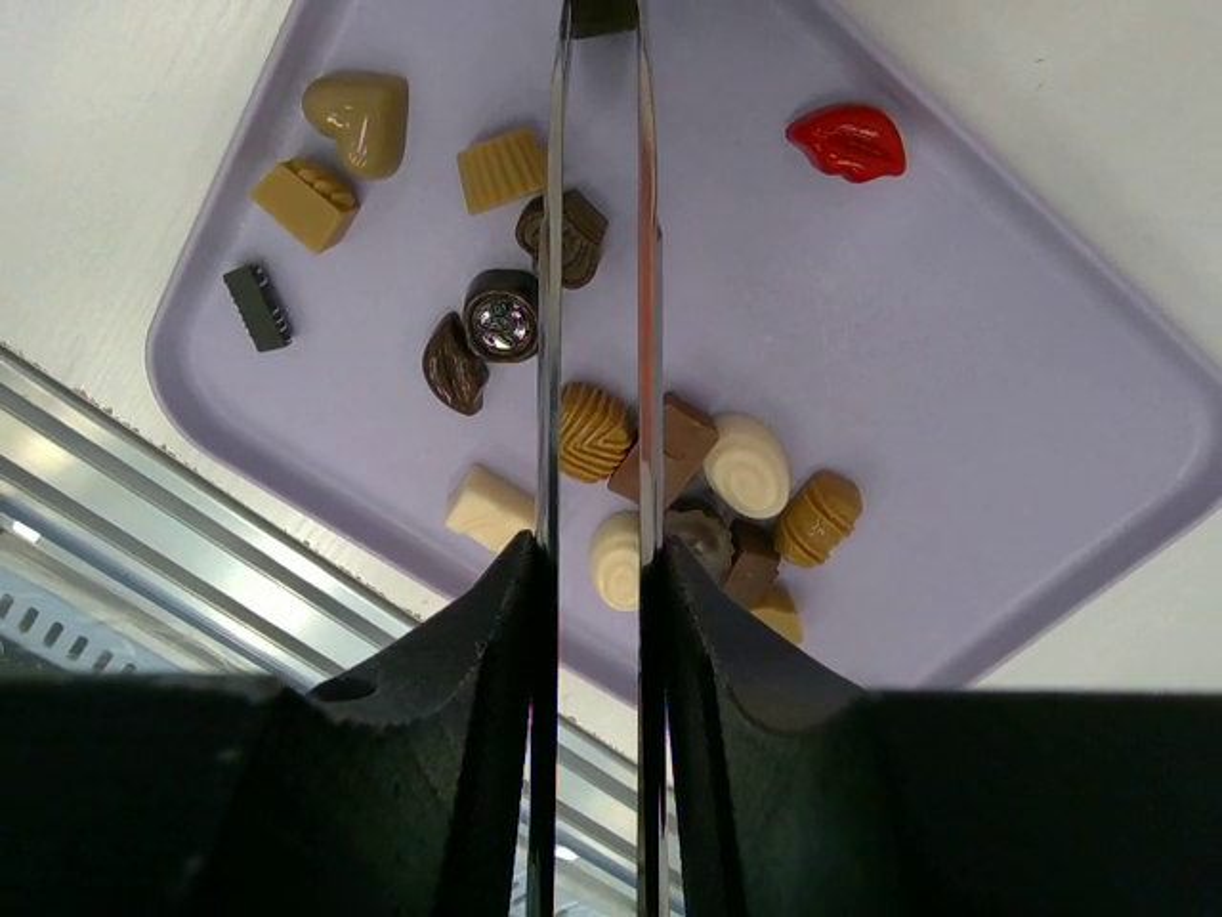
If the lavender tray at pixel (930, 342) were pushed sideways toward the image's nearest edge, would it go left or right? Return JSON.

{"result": "right"}

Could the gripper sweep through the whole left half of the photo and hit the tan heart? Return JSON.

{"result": "yes"}

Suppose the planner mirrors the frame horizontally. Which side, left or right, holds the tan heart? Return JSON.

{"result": "right"}

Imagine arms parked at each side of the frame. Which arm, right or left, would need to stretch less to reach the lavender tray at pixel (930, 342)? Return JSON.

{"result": "right"}

